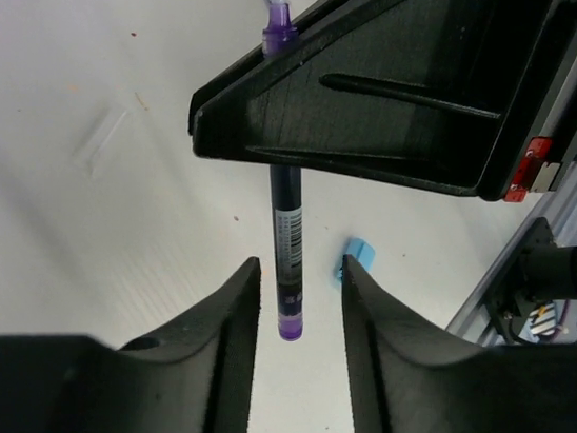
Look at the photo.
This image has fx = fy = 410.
How far is the spot at pixel (44,114) from where the picture was taken? [cm] Roughly is fine. -> 23
Estimate how far the spot at pixel (331,366) lies from the spot at pixel (306,117) in the physical scene. [cm] Roughly is fine. -> 26
I want to know how far the spot at pixel (331,366) is from the camera. [cm] Roughly is fine. -> 32
If I'm looking through this camera, how far away is the spot at pixel (297,149)? [cm] Roughly is fine. -> 11
Which would the camera see as farther away: the spot at pixel (361,137) or the spot at pixel (520,342)? -> spot at pixel (520,342)
Does the spot at pixel (394,59) sit beyond the 30 cm mark from the camera? -> no
